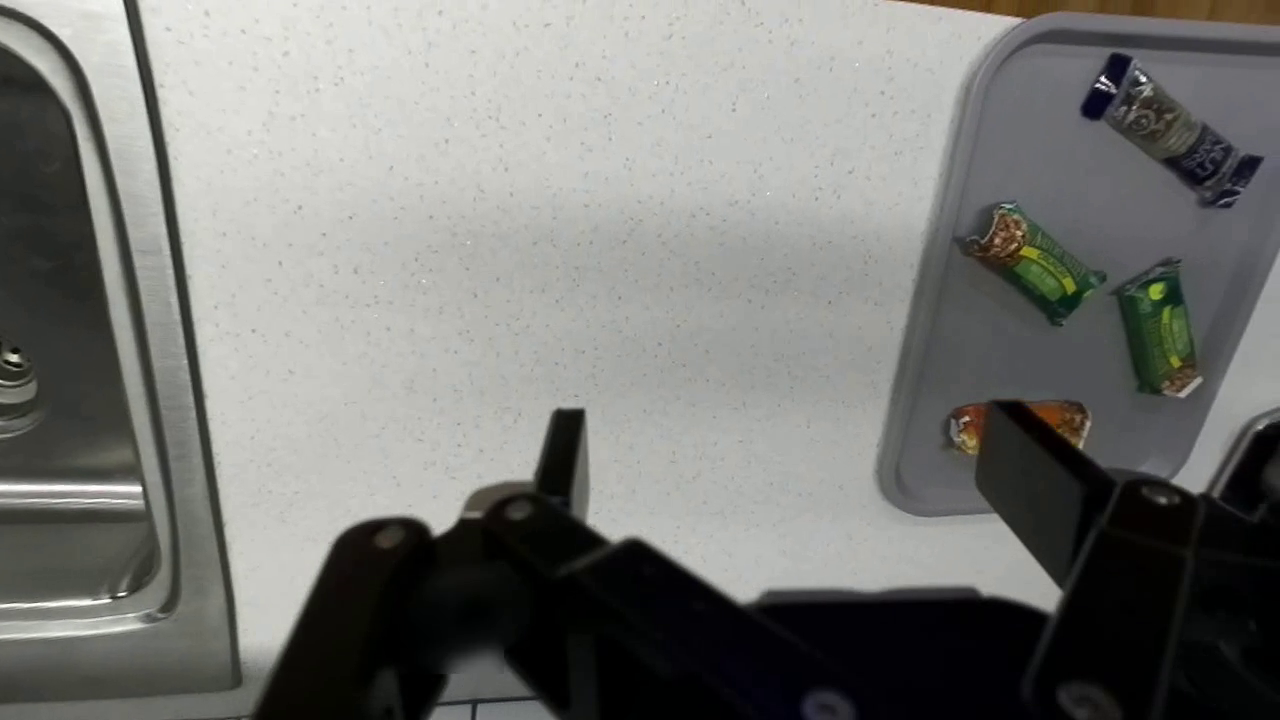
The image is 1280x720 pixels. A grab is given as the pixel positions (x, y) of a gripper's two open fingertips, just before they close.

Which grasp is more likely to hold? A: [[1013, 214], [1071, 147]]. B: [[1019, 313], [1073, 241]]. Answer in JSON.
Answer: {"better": "B", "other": "finger_hits_object"}

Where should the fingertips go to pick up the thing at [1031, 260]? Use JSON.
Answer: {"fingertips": [[1001, 295], [1058, 231]]}

